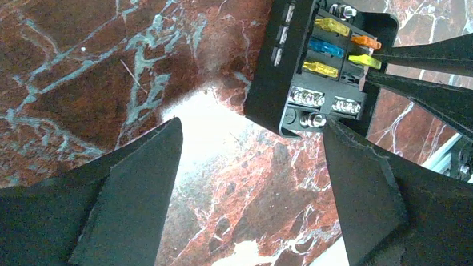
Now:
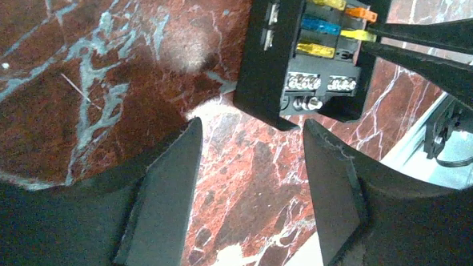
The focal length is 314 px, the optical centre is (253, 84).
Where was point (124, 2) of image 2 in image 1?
[173, 7]
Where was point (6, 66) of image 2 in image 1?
[84, 49]
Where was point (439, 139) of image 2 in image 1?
[465, 168]
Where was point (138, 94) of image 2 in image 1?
[177, 84]
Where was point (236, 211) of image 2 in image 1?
[254, 207]
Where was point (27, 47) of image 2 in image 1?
[99, 37]
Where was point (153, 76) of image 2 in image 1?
[190, 70]
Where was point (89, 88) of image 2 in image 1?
[140, 74]
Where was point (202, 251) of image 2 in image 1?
[221, 241]
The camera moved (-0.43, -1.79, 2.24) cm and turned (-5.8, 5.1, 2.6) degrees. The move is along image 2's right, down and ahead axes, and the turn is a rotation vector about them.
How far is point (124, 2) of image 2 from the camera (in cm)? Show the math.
Same point in image 1: (173, 7)
Lens distortion: small
Corrected for the turn = (173, 7) rotated by (5.8, -5.1, -2.6) degrees = (135, -26)
Disparity in y = -26 - 2 = -28 px
Pixels from centre = -26 - 84 = -110 px
Depth = (focal length · move down - pixels from centre · move ahead) / disparity = (314 · (-1.79) - (-110) · 2.24) / (-28) = (-562.06 - (-246.4)) / (-28) = -315.66 / (-28) = 11.3 cm
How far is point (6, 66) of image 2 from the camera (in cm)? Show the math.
Same point in image 1: (84, 49)
Lens distortion: small
Corrected for the turn = (84, 49) rotated by (5.8, -5.1, -2.6) degrees = (41, 22)
Disparity in y = 22 - 66 = -44 px
Pixels from centre = 22 - 84 = -62 px
Depth = (focal length · move down - pixels from centre · move ahead) / disparity = (314 · (-1.79) - (-62) · 2.24) / (-44) = (-562.06 - (-138.88)) / (-44) = -423.18 / (-44) = 9.6 cm
